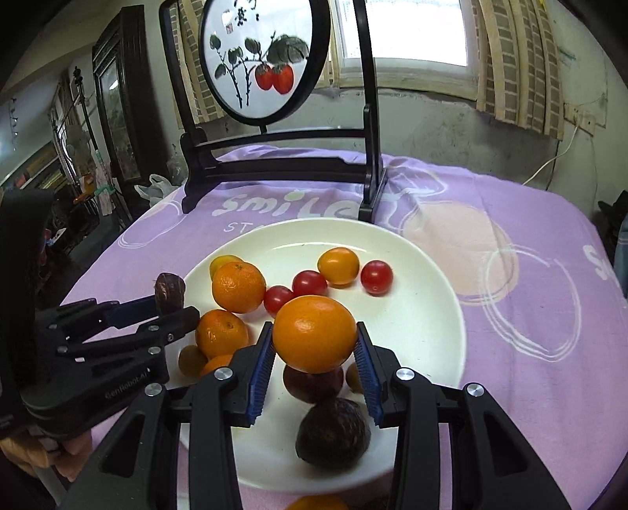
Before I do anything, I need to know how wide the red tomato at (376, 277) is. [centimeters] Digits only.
2.9
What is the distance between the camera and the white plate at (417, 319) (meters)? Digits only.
0.188
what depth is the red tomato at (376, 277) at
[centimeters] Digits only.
20.4
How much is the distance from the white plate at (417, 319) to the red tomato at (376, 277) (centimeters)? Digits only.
5.1
